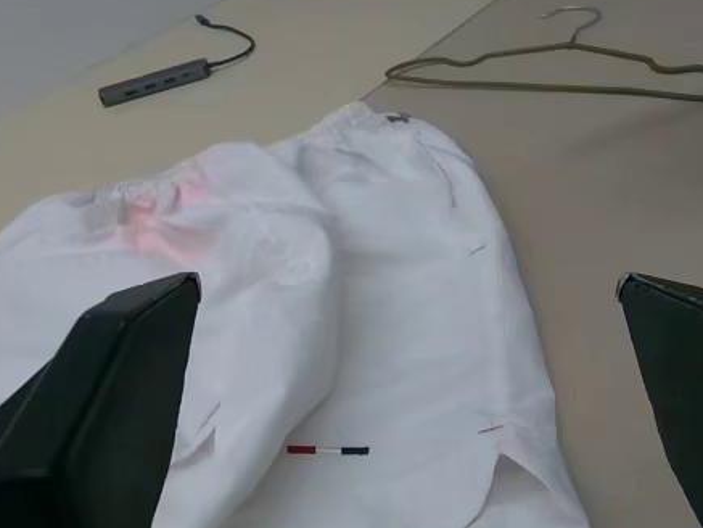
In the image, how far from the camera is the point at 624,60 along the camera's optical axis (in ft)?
1.591

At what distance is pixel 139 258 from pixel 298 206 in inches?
4.10

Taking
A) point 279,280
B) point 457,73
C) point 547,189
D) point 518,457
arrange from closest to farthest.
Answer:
point 518,457 → point 279,280 → point 547,189 → point 457,73

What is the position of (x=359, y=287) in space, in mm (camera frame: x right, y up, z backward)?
(4, -12, -334)

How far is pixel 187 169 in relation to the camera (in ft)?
1.381

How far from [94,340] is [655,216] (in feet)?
1.081

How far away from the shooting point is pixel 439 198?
0.370 metres

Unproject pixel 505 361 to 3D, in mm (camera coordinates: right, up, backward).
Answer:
(65, -41, -266)

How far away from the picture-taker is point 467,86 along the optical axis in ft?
1.670

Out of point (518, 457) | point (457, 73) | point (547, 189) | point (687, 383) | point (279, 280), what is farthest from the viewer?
point (457, 73)

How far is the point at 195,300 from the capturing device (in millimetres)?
98

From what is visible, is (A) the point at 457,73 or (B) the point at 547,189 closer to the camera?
(B) the point at 547,189

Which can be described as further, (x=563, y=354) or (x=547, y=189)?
(x=547, y=189)

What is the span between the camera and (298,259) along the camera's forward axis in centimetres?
30.5

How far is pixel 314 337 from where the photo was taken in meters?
0.275

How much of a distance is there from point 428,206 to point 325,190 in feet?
0.246

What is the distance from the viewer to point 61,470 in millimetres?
59

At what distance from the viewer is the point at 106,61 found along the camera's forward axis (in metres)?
0.735

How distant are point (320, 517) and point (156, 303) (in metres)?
0.170

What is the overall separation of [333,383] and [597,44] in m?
0.396

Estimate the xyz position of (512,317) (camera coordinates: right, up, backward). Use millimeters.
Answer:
(71, -24, -278)

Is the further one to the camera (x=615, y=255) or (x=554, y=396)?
(x=615, y=255)

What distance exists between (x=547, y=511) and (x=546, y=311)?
107mm
